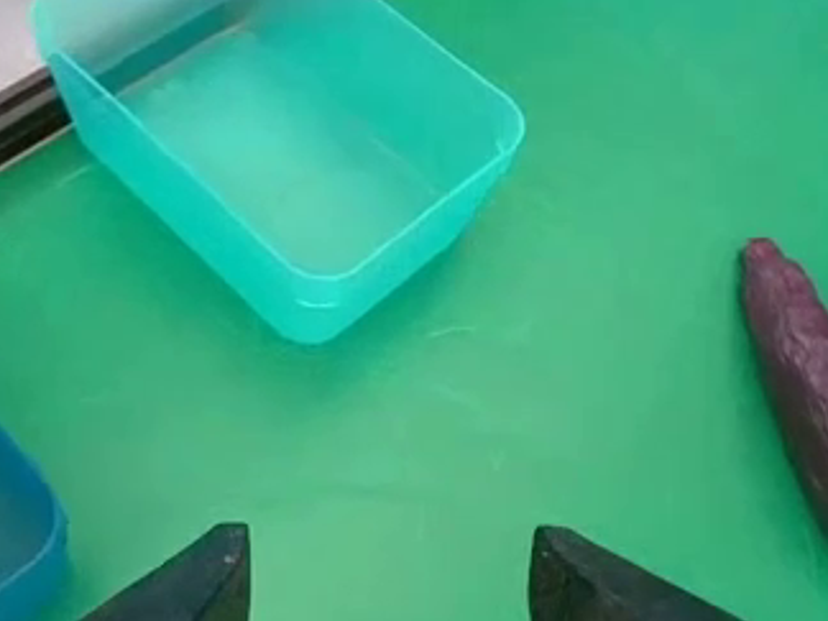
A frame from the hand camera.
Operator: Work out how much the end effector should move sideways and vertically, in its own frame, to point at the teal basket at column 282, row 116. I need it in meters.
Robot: 0.017 meters left, 0.057 meters up
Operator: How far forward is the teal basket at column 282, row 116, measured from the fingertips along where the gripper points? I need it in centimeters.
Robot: 32.9 centimeters
